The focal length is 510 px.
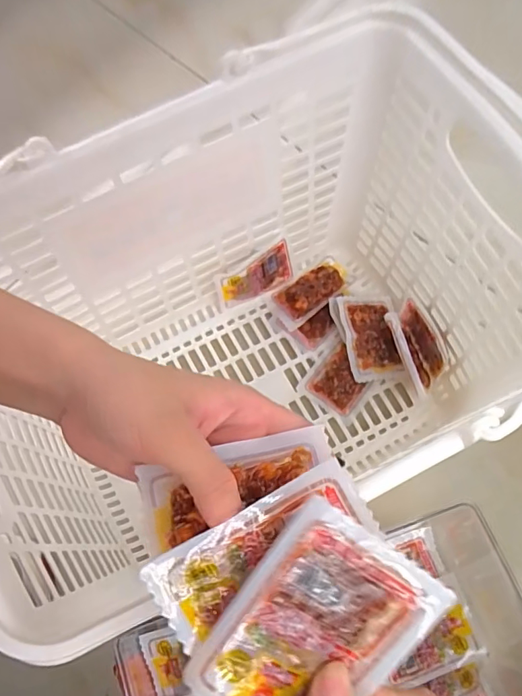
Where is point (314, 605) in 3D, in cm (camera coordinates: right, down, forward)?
(2.1, 10.2, 18.4)

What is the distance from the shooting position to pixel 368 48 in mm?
429

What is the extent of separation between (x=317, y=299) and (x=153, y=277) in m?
0.168

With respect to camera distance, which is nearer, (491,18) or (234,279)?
(234,279)

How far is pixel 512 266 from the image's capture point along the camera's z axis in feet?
1.300

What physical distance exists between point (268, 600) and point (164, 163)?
13.48 inches

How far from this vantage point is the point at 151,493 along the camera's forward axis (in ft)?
0.756

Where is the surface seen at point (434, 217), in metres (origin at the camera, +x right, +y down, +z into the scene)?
(0.146, -0.103, 0.458)

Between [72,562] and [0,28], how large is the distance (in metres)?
0.692

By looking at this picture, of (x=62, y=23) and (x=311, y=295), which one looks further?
(x=62, y=23)

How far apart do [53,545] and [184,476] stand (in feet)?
0.680

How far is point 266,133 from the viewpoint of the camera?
0.447 metres

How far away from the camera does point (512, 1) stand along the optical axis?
2.473 ft

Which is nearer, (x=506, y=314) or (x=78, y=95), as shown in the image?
(x=506, y=314)

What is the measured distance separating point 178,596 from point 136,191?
32.7 centimetres

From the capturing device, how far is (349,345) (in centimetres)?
51.4

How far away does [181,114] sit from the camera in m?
0.401

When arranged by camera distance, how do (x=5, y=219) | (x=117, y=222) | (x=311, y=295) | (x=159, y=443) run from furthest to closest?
(x=311, y=295)
(x=117, y=222)
(x=5, y=219)
(x=159, y=443)

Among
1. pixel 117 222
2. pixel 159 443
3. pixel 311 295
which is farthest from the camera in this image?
pixel 311 295

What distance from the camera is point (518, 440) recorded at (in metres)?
0.498

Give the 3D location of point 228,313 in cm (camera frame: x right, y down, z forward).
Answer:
(-3.5, -3.1, 56.8)

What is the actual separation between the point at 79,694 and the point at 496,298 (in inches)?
19.90

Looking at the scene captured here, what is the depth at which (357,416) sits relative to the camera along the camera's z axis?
51.7 centimetres
